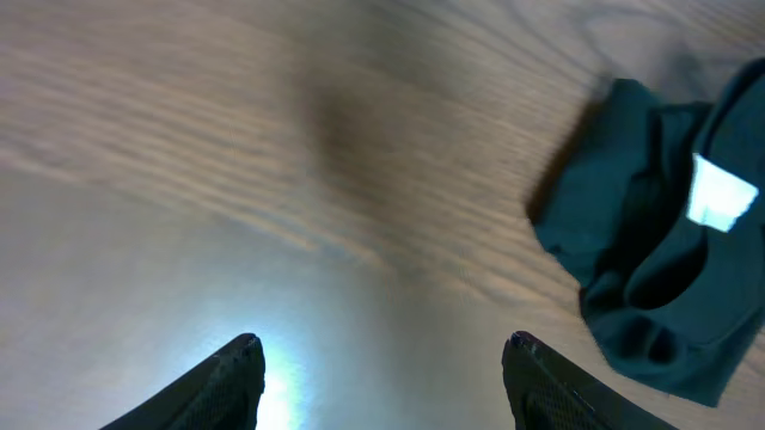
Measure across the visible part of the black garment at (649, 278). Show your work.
True size ≈ 22.6 cm
Endpoints: (649, 92), (649, 385)
Size in pixels = 385 − 92 = 293 px
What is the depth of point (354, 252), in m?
0.287
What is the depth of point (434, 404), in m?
0.291
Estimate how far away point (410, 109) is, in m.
0.301
